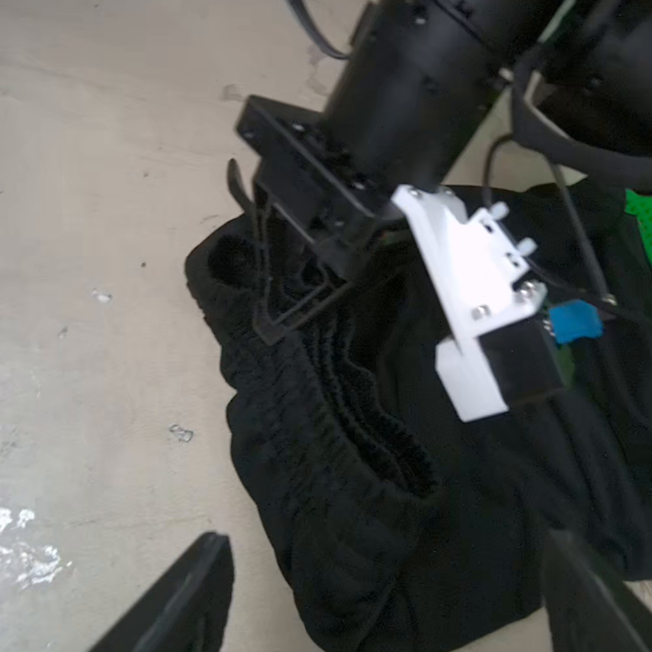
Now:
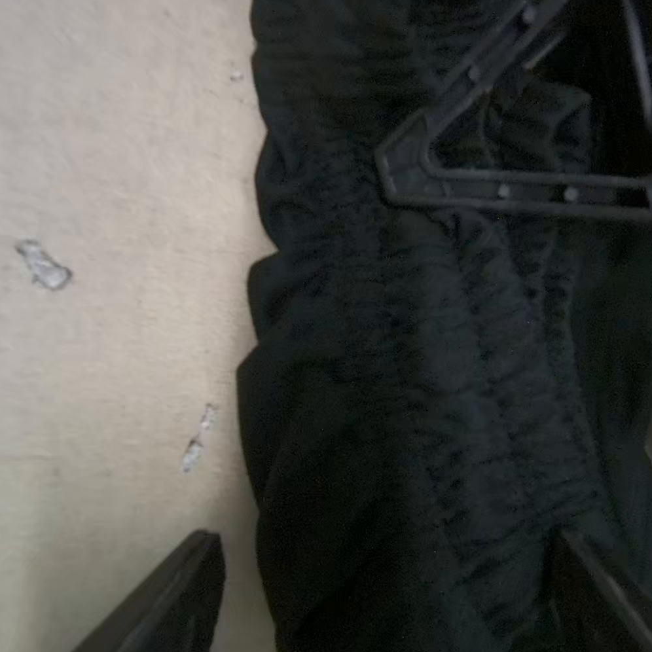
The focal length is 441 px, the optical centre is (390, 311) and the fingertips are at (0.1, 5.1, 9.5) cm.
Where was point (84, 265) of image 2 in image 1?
[196, 427]
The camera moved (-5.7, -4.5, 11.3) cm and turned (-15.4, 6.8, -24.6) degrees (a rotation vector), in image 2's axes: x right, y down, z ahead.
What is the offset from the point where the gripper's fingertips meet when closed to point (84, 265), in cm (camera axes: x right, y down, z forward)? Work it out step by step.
Match in image 1: (196, 427)
Lens distortion: small, but non-square pixels can throw off triangulation
Depth ≈ 9.9 cm
Right of the camera = (x - centre x) × depth / focal length = (84 - 390) × 9.9 / 441 = -6.9 cm
Down from the camera = (y - centre y) × depth / focal length = (265 - 311) × 9.9 / 441 = -1.0 cm
Offset = (right, down, depth) - fingertips = (-6.9, -1.0, 9.9) - (0.1, 5.1, 9.5) = (-7.0, -6.1, 0.4) cm
Would closing now pinch that exact spot? no
